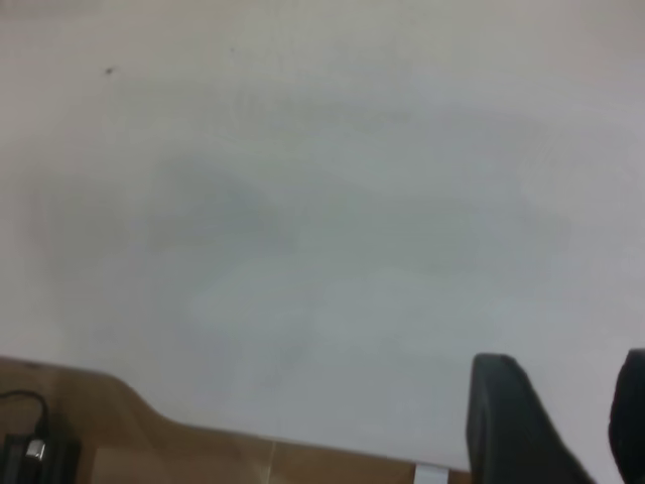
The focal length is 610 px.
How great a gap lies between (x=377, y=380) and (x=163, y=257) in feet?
0.586

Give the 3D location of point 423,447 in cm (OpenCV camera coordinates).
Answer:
(6.9, 12.9, 39.8)

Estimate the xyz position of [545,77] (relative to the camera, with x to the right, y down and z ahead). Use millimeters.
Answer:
(185, -138, 502)

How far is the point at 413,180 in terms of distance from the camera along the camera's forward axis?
0.471 m

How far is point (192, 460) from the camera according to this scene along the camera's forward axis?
4.319ft

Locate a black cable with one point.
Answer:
(42, 427)

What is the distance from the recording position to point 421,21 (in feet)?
1.725

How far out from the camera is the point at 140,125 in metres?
0.495

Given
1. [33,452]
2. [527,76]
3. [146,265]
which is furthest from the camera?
[33,452]

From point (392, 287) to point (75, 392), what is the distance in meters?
1.150

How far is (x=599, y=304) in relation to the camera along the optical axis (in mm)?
430

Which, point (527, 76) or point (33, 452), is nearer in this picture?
point (527, 76)

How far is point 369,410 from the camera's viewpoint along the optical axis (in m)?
0.408

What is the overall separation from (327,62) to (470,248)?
198mm

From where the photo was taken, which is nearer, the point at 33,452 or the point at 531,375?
the point at 531,375

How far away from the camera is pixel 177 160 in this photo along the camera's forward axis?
1.584 ft

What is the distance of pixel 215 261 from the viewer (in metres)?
0.451

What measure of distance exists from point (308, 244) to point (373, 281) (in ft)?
0.181
